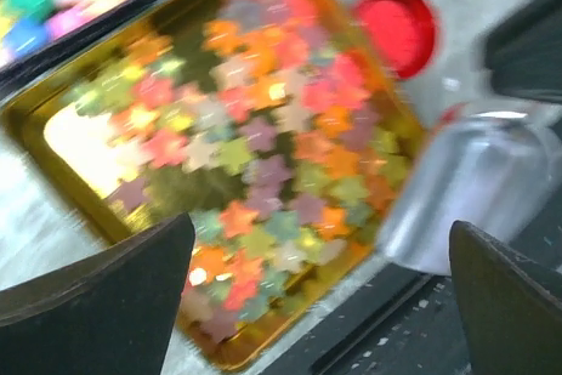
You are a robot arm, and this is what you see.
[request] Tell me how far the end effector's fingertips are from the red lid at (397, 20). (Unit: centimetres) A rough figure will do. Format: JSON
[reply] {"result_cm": 21}
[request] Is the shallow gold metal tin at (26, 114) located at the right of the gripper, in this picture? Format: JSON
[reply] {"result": false}
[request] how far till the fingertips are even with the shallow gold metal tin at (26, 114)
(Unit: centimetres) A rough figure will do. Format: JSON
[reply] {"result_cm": 9}
